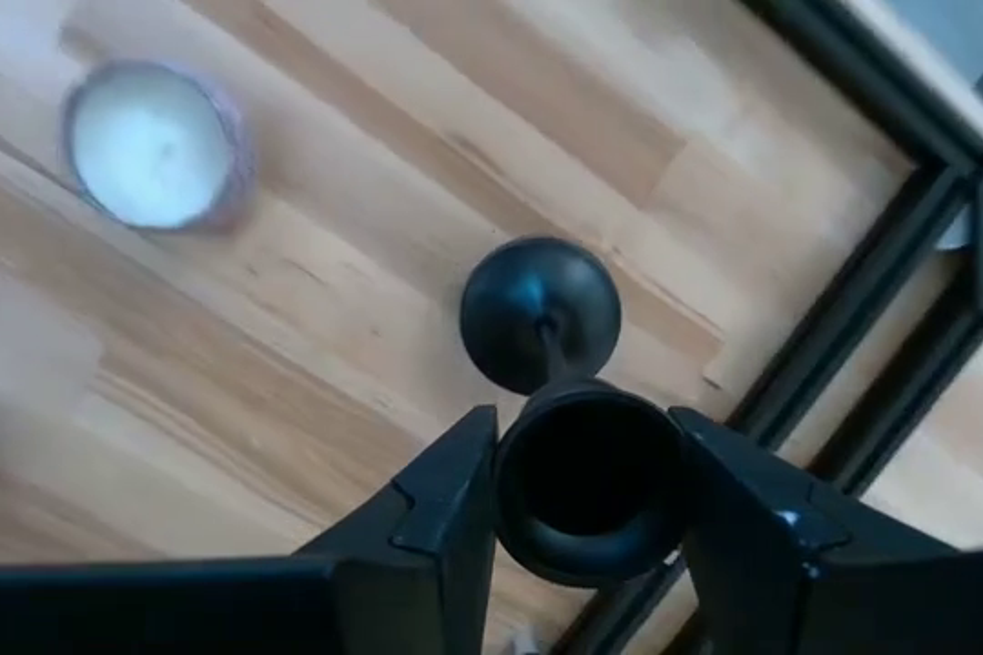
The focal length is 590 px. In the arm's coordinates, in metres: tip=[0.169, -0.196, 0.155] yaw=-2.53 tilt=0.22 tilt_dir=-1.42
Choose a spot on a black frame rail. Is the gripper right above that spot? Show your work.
Black frame rail: at (971, 175)
Where the gripper would land: (593, 426)
Offset right in the image ≈ 0.210 m
Offset up in the image ≈ 0.061 m
Image right, in the arm's axes = (cos(yaw), sin(yaw)) = (cos(-2.53), sin(-2.53)) = (-0.819, -0.574)
Image up, in the arm's axes = (-sin(yaw), cos(yaw)) = (0.574, -0.819)
Move = offset right * image right + offset up * image up = 0.210 * (-0.819, -0.574) + 0.061 * (0.574, -0.819) = (-0.137, -0.170) m
New position = tip + move = (0.169, -0.196) + (-0.137, -0.170) = (0.032, -0.366) m
Length of the move = sqrt((-0.137)^2 + (-0.170)^2) = 0.218 m
Lined up (within 0.02 m)? 0.218 >= 0.02, so no
